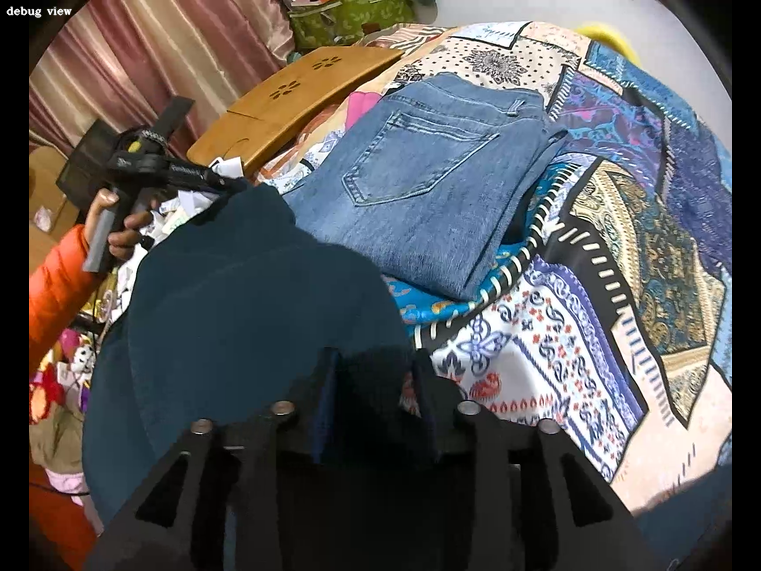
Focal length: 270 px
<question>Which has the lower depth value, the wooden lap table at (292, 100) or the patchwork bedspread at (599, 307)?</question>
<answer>The patchwork bedspread.</answer>
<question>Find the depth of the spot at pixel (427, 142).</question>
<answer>22 cm.</answer>
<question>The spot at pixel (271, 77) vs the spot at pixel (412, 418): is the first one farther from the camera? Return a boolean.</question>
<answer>True</answer>
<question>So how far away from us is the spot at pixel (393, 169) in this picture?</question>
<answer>21 cm.</answer>
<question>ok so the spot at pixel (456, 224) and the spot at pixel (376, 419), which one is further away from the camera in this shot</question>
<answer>The spot at pixel (456, 224).</answer>
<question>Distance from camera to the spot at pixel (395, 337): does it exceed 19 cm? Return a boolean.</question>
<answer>False</answer>
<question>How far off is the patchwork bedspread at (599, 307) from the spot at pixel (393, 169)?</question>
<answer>19 cm.</answer>
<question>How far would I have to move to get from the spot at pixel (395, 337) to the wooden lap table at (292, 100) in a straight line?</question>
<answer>55 cm.</answer>
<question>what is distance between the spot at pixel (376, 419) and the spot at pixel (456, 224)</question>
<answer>10 cm.</answer>
